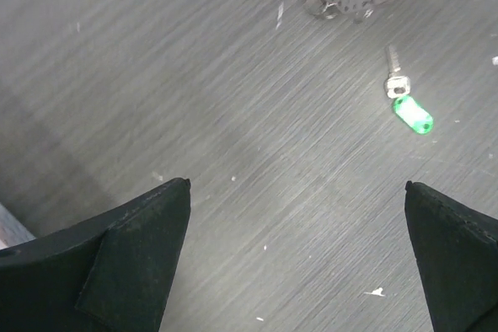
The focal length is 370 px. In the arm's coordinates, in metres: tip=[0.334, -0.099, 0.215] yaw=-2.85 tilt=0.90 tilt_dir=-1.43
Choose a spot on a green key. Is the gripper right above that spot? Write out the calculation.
Green key: at (410, 112)
Where the gripper would land: (259, 164)
Gap right in the image ≈ 0.155 m
Gap up in the image ≈ 0.054 m
Image right, in the arm's axes = (cos(yaw), sin(yaw)) = (cos(-2.85), sin(-2.85)) = (-0.958, -0.287)
Image up, in the arm's axes = (-sin(yaw), cos(yaw)) = (0.287, -0.958)
Move = gap right × image right + gap up × image up = 0.155 × (-0.958, -0.287) + 0.054 × (0.287, -0.958) = (-0.133, -0.096) m
New position = tip + move = (0.334, -0.099) + (-0.133, -0.096) = (0.201, -0.195) m
Length of the move = √((-0.133)² + (-0.096)²) = 0.164 m
Lined up (within 0.02 m)? 0.164 ≥ 0.02, so no
